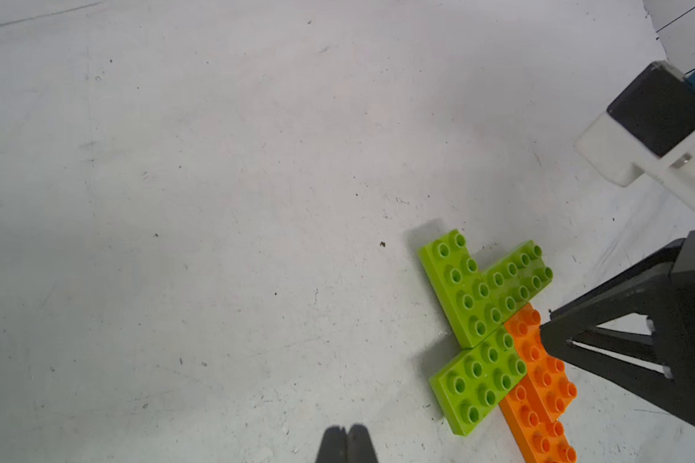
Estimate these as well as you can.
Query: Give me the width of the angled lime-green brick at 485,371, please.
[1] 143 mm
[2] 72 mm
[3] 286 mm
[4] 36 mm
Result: 4
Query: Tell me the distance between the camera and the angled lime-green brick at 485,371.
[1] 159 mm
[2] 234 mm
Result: 2
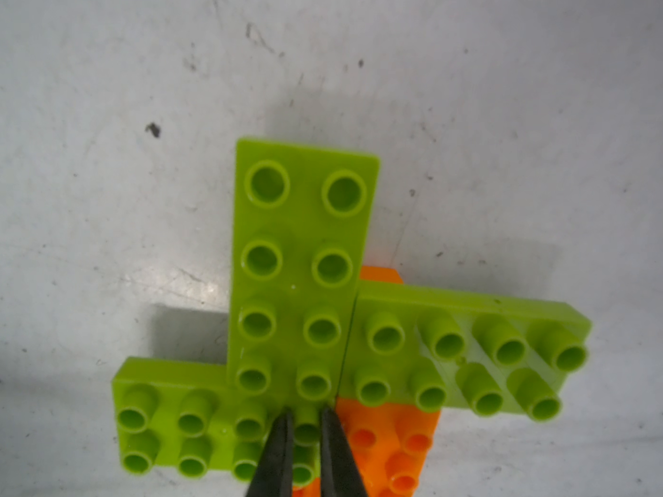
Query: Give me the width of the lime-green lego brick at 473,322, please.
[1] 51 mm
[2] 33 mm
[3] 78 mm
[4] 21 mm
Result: 2
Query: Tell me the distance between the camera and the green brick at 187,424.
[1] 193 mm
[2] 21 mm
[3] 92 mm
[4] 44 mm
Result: 3
